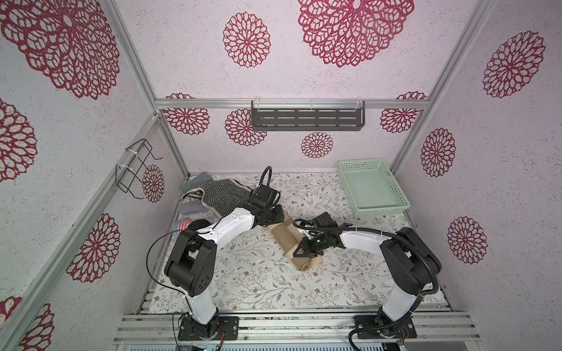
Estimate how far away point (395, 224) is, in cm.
102.6
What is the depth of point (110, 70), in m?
0.718
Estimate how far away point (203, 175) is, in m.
1.203
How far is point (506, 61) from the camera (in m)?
0.649
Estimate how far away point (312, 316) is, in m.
0.788
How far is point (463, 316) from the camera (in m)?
0.795
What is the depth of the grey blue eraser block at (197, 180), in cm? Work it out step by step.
True span ~ 14.6 cm
Edges: (184, 186), (210, 174)
Span in pixels = sqrt((210 - 184)**2 + (186 - 174)**2) = 29 px
Focal length ~ 220 px
Depth = focal length * true span / span in pixels = 220 * 14.6 / 29 = 110.8 cm
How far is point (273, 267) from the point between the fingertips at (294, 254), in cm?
10.2
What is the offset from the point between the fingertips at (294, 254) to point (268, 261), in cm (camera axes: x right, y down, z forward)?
-10.5, 3.6, 2.7
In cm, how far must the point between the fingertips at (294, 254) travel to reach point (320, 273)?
13.1
